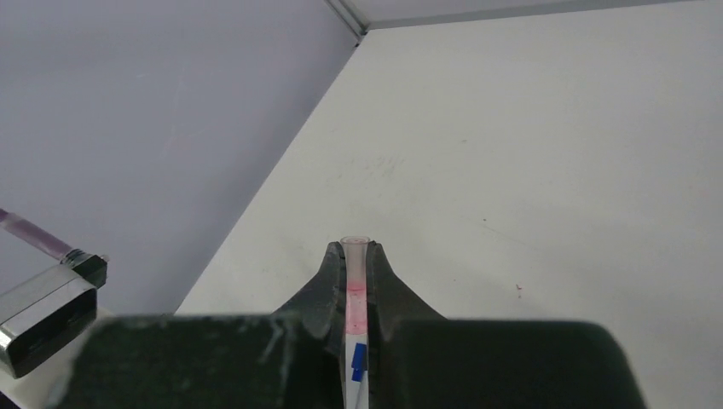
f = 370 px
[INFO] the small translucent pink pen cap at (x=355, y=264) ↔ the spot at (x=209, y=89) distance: 0.63 metres
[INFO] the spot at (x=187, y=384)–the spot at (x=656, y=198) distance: 0.32 metres
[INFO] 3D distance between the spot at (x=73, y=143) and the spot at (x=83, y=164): 0.03 metres
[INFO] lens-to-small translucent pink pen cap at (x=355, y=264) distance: 0.12 metres
